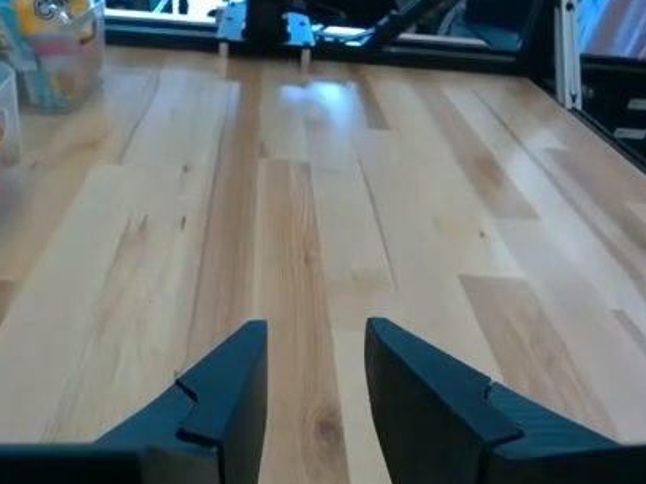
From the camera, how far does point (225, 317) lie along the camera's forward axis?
0.894 ft

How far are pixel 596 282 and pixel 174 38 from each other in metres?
0.572

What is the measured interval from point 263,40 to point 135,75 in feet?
0.611

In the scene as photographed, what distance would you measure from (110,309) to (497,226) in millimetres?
275

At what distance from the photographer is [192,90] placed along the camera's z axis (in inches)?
21.65

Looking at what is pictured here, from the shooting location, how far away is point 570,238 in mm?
389

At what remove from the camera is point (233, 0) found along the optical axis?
0.727 meters

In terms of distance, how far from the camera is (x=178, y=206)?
355mm

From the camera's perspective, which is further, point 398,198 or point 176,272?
point 398,198

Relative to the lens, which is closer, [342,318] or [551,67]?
[342,318]

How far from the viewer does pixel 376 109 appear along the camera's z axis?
0.564 metres

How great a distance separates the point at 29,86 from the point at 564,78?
2.058 ft

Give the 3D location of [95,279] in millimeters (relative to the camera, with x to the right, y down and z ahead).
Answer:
(-130, 21, 280)

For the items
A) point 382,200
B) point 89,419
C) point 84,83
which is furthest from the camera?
point 84,83

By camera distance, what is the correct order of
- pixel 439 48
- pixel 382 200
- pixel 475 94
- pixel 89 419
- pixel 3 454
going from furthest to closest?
1. pixel 439 48
2. pixel 475 94
3. pixel 382 200
4. pixel 89 419
5. pixel 3 454

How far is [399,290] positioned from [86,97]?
0.380m

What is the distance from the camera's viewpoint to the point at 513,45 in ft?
2.574

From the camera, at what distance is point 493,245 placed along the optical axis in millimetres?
365

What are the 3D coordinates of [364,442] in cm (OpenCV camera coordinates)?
(1.8, 8.6, 22.2)

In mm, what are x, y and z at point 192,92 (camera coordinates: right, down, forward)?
(-142, -162, 545)

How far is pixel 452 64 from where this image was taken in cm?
74.4

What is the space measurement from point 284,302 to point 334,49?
514 mm

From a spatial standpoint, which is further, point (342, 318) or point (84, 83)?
point (84, 83)
